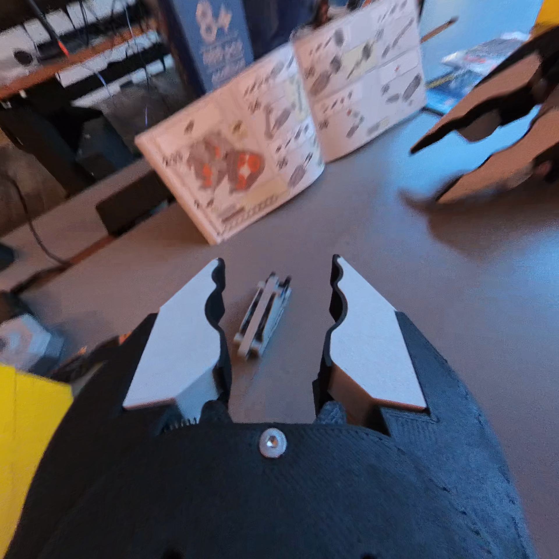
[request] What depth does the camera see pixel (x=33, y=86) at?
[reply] 97.7 centimeters
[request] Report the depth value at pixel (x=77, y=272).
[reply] 29.4 centimeters
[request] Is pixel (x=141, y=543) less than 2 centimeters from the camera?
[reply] no
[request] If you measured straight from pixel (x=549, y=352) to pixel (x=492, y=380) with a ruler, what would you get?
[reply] 4.4 centimeters
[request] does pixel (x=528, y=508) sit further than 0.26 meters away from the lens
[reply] no
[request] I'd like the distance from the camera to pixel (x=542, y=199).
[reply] 22.0 centimeters
